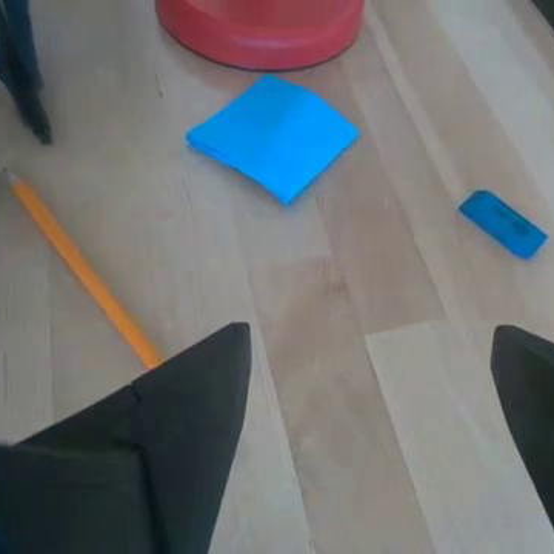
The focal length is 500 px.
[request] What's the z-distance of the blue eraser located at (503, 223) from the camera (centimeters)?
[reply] ~28.9 cm
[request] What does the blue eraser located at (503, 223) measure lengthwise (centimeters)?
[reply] ~4.9 cm
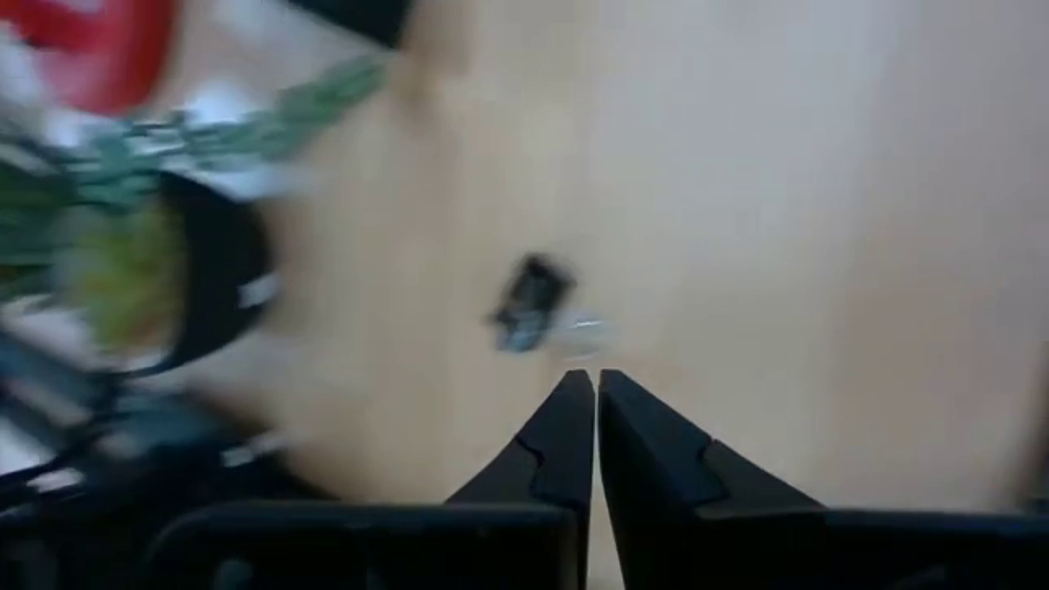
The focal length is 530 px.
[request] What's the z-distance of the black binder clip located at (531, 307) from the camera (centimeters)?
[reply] ~20.3 cm
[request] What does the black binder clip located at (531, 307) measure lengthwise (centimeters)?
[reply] ~3.9 cm
